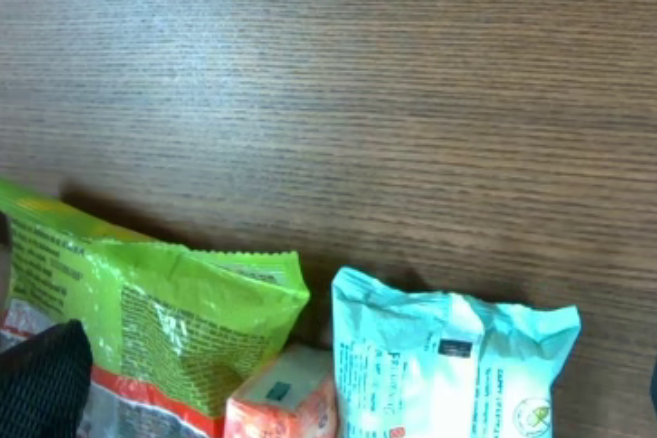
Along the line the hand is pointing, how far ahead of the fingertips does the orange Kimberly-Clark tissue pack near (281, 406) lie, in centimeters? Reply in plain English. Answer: Along the tool axis, the orange Kimberly-Clark tissue pack near (281, 406) sits beyond the tool tip by 5.8 cm.
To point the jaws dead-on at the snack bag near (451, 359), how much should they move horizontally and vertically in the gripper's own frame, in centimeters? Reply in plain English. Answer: Aligning the claw with the snack bag near (451, 359) in the end effector's frame takes 2.4 cm right and 6.5 cm down.
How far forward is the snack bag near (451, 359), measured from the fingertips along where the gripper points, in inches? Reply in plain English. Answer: The axial distance from the jaws to the snack bag near (451, 359) is 2.5 in.
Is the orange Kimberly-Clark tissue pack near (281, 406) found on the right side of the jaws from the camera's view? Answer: no
